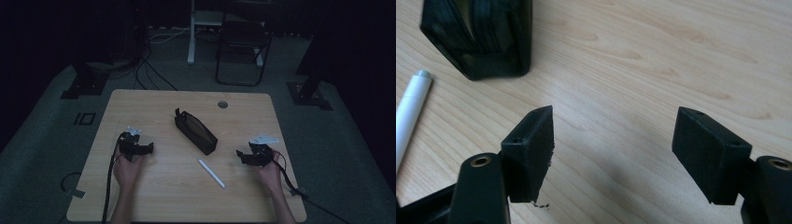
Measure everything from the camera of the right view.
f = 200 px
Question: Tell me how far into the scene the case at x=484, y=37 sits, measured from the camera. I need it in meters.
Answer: roughly 0.142 meters

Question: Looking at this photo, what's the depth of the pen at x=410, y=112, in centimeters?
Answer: roughly 15.4 centimeters

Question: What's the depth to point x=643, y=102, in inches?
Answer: roughly 6.7 inches

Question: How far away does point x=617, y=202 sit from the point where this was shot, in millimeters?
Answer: roughly 130 millimeters

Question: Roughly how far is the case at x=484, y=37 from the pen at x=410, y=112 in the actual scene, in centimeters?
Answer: roughly 8.2 centimeters

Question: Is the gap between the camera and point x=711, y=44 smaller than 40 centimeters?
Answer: yep

